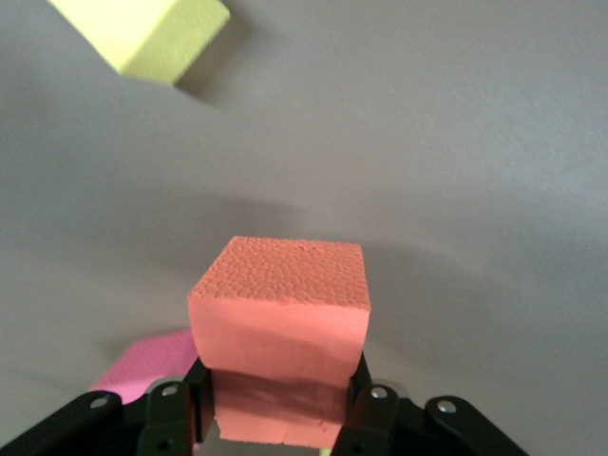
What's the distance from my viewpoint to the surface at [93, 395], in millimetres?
Approximately 108 mm

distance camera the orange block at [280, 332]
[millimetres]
Approximately 116 mm

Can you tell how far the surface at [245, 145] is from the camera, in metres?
Approximately 0.247 m

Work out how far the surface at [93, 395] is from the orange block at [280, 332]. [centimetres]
Approximately 5.8 cm

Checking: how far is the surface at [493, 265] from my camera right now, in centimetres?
Approximately 25.3 cm

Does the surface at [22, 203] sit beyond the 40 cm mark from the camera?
No

